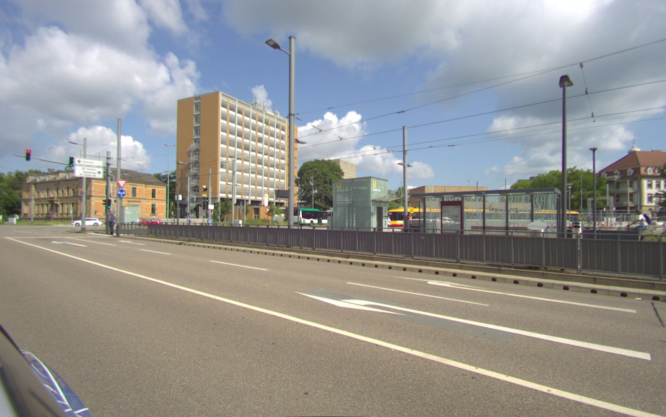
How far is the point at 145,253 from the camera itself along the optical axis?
13.9 meters

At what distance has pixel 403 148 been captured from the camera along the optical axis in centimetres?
2285

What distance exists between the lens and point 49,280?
7840 mm

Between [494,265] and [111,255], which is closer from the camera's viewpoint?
[494,265]

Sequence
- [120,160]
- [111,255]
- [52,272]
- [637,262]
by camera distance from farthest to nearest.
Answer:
[120,160], [111,255], [52,272], [637,262]

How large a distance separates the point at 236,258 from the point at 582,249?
10.5 meters

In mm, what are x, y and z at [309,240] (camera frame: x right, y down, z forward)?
(-739, 1290, 13791)

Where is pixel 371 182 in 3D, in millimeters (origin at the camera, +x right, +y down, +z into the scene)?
(3153, -1721, 25128)

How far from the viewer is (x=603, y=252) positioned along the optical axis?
25.6ft

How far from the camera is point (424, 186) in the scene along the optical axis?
66.3 m

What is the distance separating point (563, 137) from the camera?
845 centimetres

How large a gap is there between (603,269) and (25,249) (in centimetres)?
2044

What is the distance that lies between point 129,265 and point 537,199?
18.6 m

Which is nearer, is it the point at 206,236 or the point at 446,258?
the point at 446,258

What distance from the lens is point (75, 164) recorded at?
28162 millimetres

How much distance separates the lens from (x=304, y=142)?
15.4 meters

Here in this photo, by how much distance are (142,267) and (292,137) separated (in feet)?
25.3

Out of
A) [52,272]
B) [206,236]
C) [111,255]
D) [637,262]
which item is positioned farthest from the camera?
[206,236]

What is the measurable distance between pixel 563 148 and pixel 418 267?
471cm

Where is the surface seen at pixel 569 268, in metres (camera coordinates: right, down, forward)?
(5.72, 1.40, 8.20)

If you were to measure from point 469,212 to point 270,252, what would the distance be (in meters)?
12.2

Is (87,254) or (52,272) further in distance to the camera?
(87,254)

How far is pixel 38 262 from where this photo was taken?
1081cm
